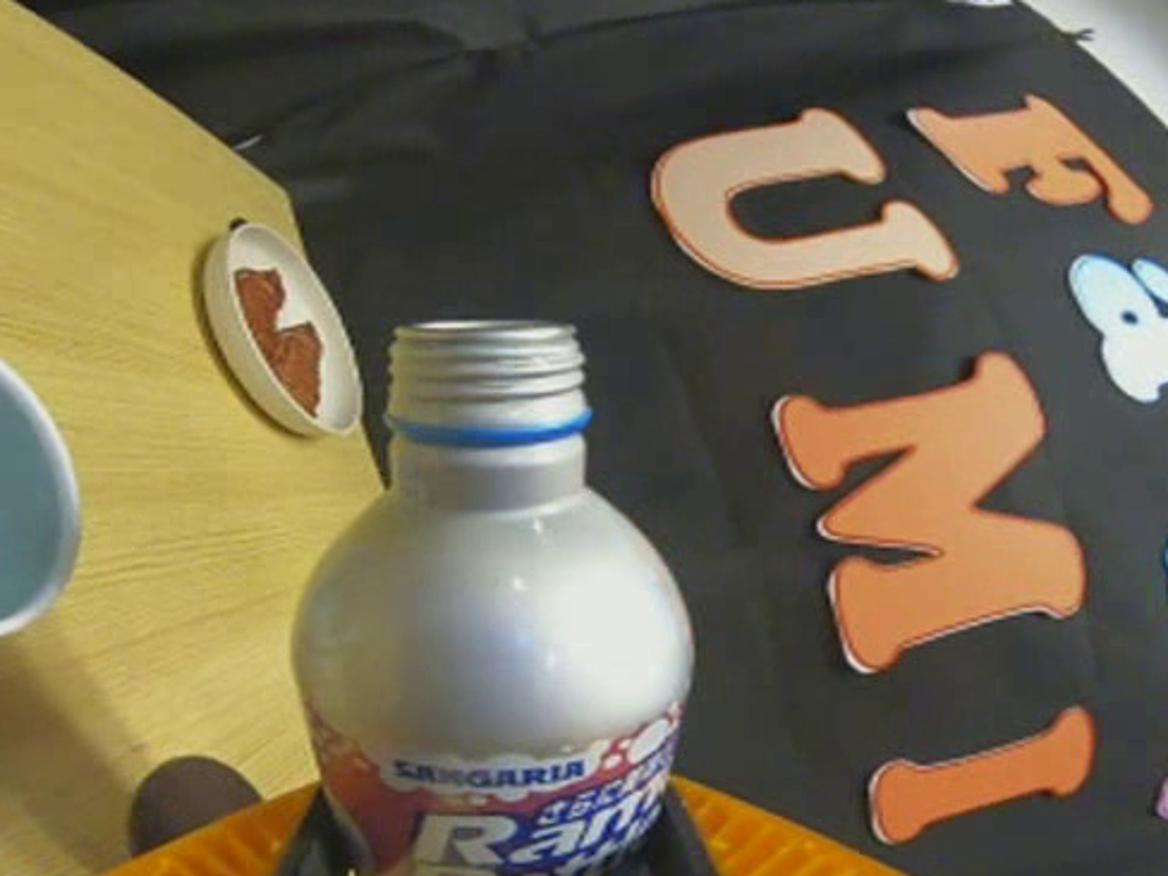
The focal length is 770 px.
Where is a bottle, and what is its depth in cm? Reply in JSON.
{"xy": [494, 625], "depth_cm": 10.3}
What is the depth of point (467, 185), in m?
0.758
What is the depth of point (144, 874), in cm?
10.2
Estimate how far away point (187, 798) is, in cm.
33.0
